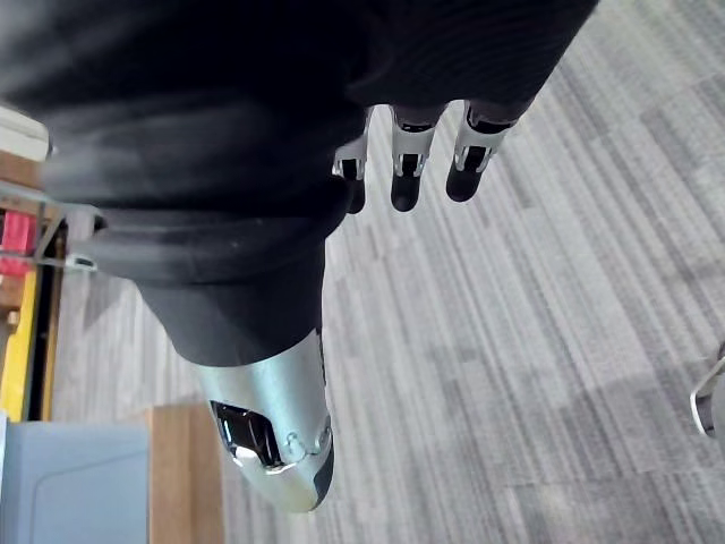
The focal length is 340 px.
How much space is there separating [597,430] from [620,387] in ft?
0.22

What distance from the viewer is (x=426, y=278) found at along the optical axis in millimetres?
689

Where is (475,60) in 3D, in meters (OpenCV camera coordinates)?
(0.022, -0.040, 0.062)

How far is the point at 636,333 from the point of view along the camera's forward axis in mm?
471

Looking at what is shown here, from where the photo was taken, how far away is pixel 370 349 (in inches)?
29.41

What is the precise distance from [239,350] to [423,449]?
2.123 ft

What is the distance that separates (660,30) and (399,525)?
0.92 metres

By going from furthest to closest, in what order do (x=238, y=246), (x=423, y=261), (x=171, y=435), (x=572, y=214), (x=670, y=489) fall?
(x=171, y=435) → (x=423, y=261) → (x=572, y=214) → (x=670, y=489) → (x=238, y=246)

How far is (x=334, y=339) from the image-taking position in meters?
0.82

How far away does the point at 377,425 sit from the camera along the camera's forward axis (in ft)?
2.30

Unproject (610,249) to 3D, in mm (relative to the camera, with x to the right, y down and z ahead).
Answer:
(375, -50, 507)

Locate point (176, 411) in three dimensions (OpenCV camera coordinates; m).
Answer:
(-0.512, 0.368, 0.995)

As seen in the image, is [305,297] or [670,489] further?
[670,489]

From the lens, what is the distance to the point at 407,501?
632 millimetres

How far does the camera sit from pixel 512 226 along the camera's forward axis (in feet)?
1.96

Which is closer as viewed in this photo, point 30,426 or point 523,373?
point 523,373

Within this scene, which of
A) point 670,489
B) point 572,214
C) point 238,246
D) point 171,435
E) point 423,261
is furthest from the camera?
point 171,435

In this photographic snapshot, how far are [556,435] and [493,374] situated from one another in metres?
0.12

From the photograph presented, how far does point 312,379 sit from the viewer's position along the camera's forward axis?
0.08m

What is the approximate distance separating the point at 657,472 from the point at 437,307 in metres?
0.37

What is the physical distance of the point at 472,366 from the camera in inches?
23.51

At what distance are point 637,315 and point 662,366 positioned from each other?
70 millimetres
